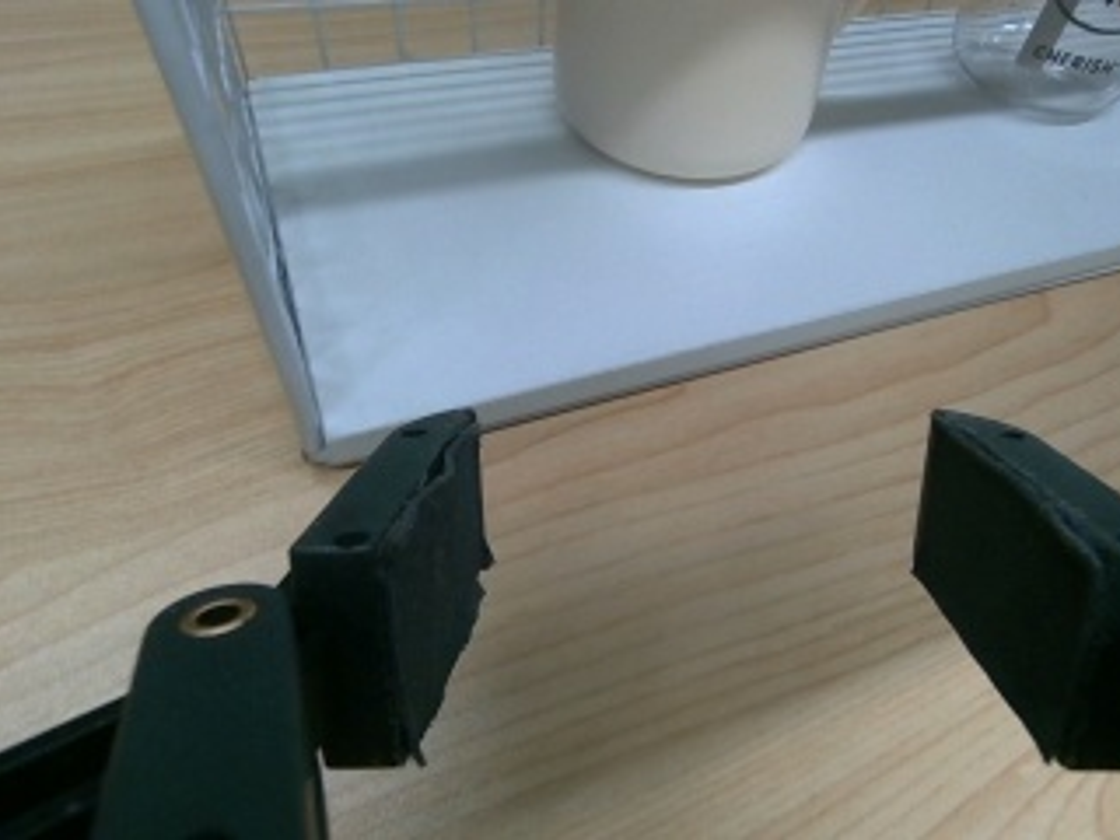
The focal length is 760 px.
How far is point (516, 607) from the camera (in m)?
0.163
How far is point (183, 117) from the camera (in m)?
0.107
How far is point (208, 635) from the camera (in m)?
0.062
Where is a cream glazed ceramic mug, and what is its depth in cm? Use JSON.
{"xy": [684, 75], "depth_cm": 20.5}
